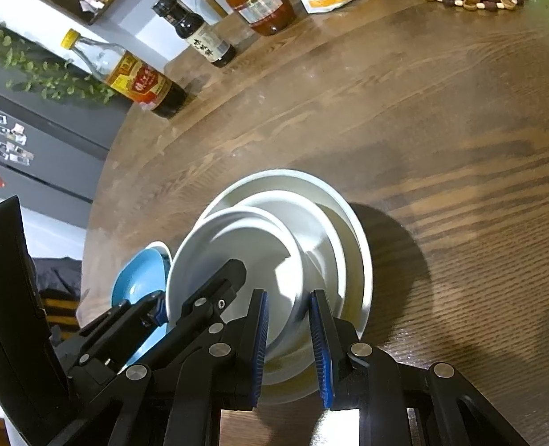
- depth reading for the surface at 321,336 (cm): 8.7
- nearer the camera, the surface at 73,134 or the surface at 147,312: surface at 147,312
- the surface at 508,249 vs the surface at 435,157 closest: surface at 508,249
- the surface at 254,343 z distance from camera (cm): 8.4
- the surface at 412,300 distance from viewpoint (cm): 15.3
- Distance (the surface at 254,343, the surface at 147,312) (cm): 9.3
